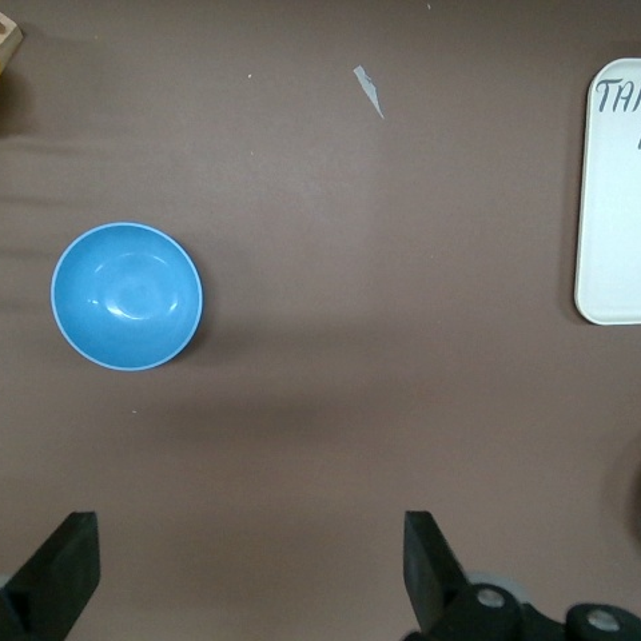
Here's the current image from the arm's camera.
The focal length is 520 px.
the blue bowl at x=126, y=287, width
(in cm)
13.5cm
